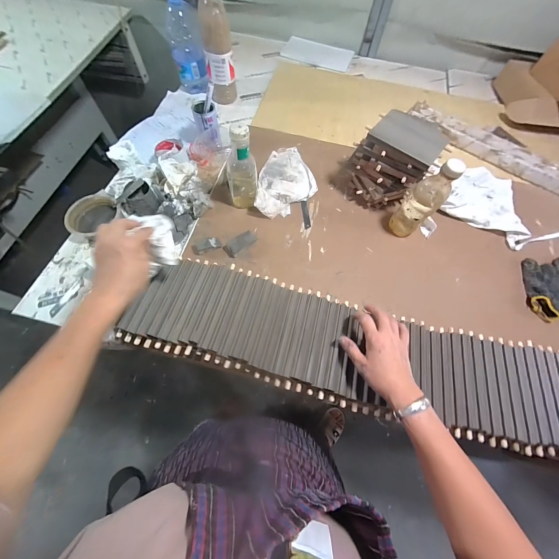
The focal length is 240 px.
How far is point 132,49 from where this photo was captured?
3.849ft

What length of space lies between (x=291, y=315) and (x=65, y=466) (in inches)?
58.63

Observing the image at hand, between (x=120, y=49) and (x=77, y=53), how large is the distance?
0.30 meters

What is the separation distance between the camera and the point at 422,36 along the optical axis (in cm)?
99.4

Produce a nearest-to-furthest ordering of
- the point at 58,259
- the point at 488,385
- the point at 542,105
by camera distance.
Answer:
the point at 488,385
the point at 58,259
the point at 542,105

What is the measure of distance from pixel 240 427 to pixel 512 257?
0.80m

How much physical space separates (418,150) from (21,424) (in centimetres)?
78.0

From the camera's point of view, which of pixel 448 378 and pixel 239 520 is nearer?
pixel 239 520

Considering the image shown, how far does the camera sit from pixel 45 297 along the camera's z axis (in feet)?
1.81

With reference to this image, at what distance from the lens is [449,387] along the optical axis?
0.41 m

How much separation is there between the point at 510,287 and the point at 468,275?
11.5 cm

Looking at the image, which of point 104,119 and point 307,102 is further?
point 104,119

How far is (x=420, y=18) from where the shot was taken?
94.9cm

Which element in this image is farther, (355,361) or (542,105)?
(542,105)

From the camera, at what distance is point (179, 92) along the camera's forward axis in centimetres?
89.7

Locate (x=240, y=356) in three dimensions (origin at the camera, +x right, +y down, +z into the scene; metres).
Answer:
(-0.066, 0.131, 0.407)

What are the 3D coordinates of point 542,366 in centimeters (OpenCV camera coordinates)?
(47.3, 15.8, 43.2)

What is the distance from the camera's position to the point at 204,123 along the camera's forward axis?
68.6 cm

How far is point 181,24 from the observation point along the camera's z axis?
0.74m

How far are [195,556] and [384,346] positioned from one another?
31.1 centimetres

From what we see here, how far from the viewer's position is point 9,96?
828 millimetres

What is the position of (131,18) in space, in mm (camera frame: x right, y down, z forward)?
(-708, -1247, 1145)

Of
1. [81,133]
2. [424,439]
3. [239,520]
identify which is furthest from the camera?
[81,133]
